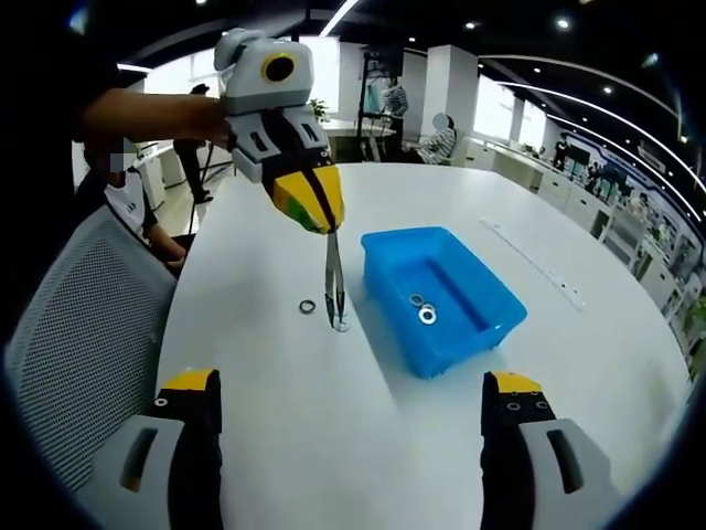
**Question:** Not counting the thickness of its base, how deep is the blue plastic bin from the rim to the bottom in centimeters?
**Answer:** 5.0

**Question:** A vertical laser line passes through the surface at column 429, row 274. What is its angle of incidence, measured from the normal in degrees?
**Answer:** 3

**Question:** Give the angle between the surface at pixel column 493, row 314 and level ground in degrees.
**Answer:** 81

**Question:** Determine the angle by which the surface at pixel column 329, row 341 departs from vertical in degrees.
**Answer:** 90

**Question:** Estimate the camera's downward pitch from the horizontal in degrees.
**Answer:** 38

